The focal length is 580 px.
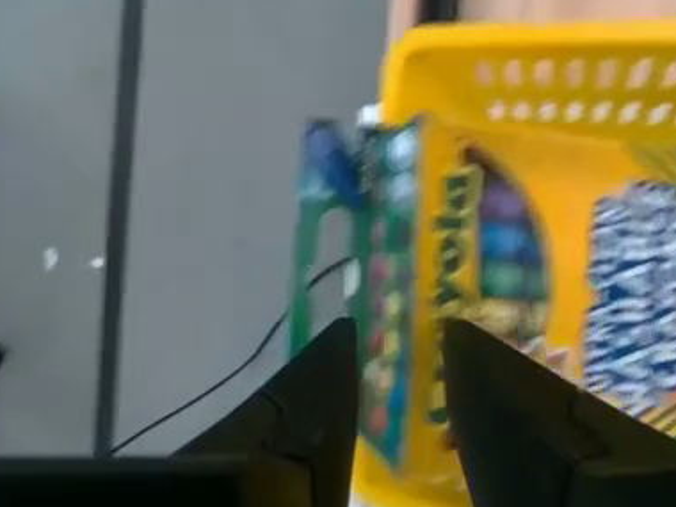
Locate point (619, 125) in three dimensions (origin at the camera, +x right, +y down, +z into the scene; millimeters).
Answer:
(71, -32, 143)

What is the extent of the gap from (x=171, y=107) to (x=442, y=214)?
1477mm

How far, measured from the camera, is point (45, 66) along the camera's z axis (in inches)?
65.59

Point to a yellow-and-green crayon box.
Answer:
[580,315]

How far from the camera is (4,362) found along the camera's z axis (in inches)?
68.29

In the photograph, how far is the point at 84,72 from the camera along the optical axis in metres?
1.605

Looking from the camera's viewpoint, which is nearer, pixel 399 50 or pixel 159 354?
pixel 399 50

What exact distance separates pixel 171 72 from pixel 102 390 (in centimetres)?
86.7

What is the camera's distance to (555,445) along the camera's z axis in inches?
2.40

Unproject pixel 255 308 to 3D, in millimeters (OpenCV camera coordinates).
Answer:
(-194, 130, 1370)

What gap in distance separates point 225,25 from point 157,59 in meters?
0.217

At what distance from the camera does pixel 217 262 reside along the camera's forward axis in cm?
141.6

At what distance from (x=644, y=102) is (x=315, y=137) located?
0.260ft

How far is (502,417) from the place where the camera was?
0.074m

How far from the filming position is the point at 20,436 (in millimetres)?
1705

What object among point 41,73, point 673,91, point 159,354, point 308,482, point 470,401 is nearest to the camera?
point 308,482

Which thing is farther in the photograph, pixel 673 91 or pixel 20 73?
pixel 20 73

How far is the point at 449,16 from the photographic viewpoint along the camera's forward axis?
0.318 meters
